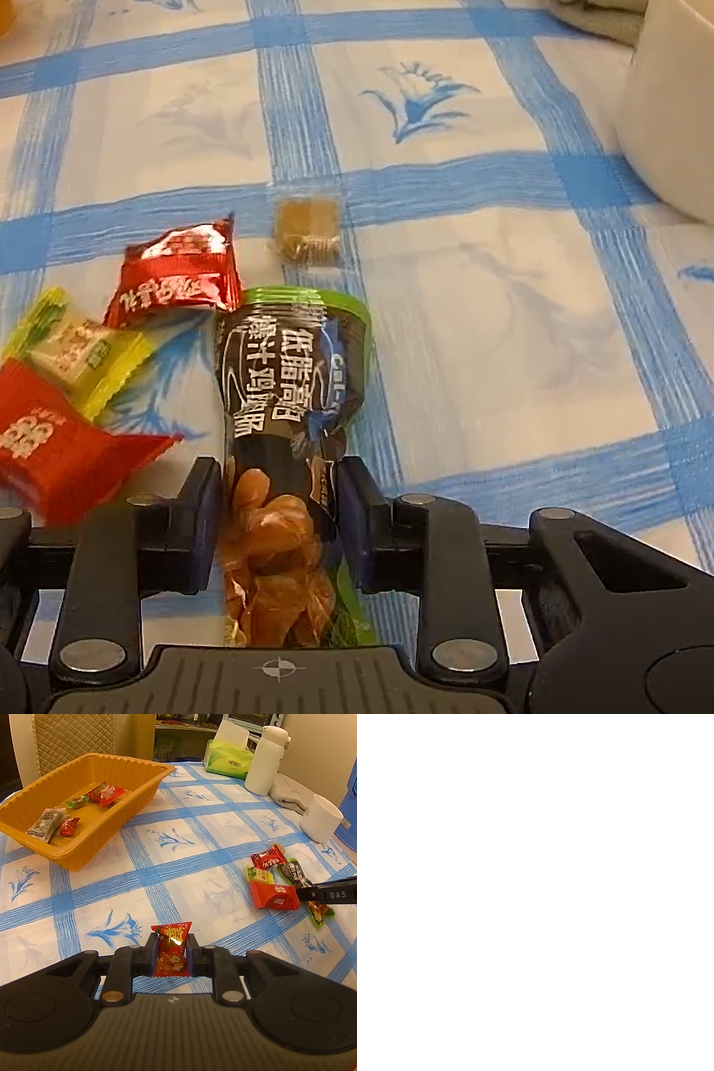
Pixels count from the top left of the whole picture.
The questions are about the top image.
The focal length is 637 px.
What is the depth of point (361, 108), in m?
0.254
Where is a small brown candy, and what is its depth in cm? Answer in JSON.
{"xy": [306, 230], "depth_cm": 20.6}
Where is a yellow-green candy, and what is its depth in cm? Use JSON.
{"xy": [79, 352], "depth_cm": 18.9}
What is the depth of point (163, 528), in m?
0.094
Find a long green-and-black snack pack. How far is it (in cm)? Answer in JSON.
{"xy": [293, 377], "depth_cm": 15.0}
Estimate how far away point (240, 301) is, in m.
0.180
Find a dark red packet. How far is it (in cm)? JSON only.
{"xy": [178, 276], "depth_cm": 19.5}
